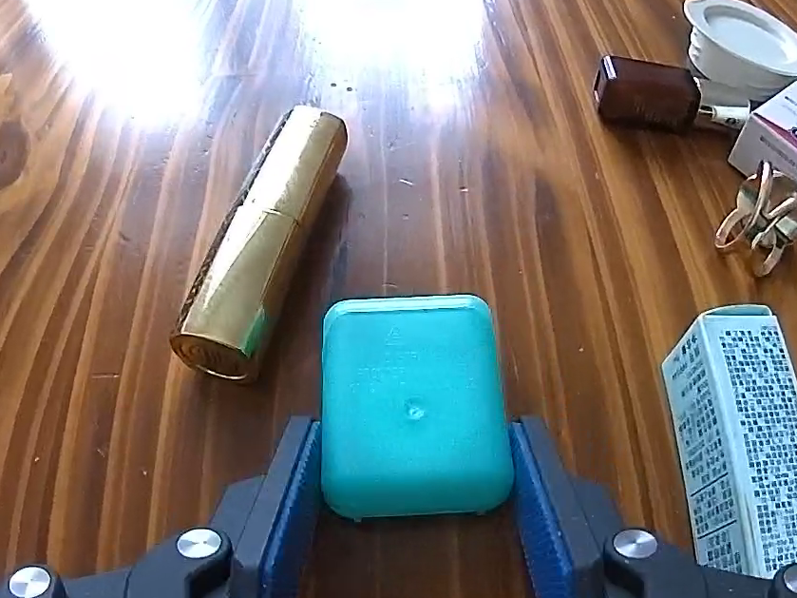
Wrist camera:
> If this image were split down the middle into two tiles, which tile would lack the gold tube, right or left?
right
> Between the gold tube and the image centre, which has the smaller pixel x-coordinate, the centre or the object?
the object
